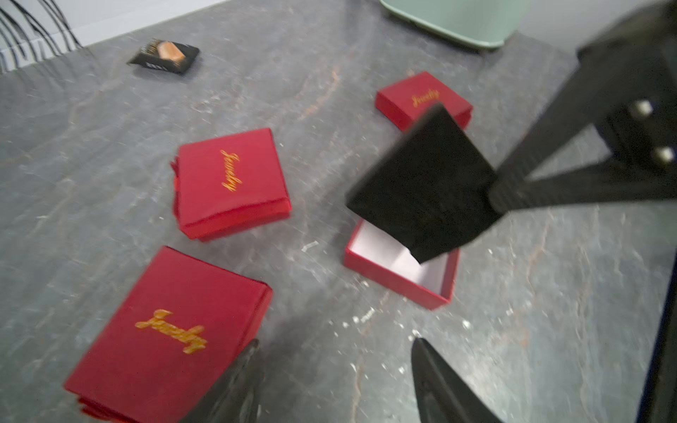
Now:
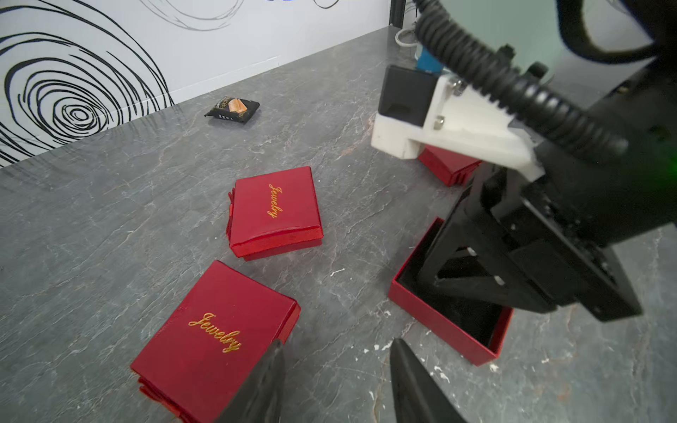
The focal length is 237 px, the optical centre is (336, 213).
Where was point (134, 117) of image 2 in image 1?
[24, 63]
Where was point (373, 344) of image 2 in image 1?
[352, 317]
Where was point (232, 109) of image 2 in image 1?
[163, 56]
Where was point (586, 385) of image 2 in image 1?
[542, 328]
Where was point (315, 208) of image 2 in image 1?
[280, 177]
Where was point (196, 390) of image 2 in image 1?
[156, 400]
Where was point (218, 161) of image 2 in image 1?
[153, 124]
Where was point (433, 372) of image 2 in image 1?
[412, 336]
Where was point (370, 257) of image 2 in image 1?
[343, 227]
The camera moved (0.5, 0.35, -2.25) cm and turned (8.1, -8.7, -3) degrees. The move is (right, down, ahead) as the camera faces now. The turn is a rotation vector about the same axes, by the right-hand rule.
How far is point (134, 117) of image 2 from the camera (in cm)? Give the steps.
Match in image 1: (24, 63)
Lens distortion: small, but non-square pixels can throw off triangulation
Estimated depth ≈ 46.5 cm
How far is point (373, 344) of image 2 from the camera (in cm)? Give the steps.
Match in image 1: (352, 317)
Lens distortion: small, but non-square pixels can throw off triangulation
Estimated depth ≈ 19.4 cm
